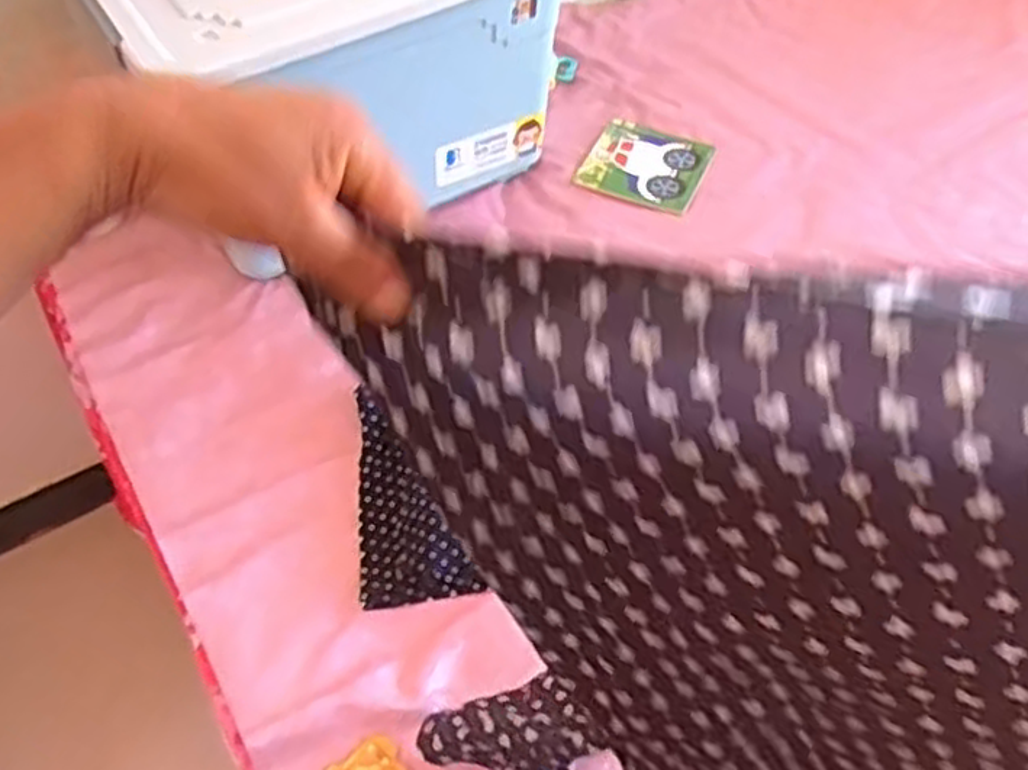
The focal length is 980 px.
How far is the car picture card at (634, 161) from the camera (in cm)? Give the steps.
Opposite edges: (587, 152), (700, 184)
Real span ≈ 15.1 cm
Apparent span = √((700 − 587)² + (184 − 152)²) = 117 px
Depth = focal length × real span ÷ apparent span = 980 × 15.1 ÷ 117 = 126.5 cm
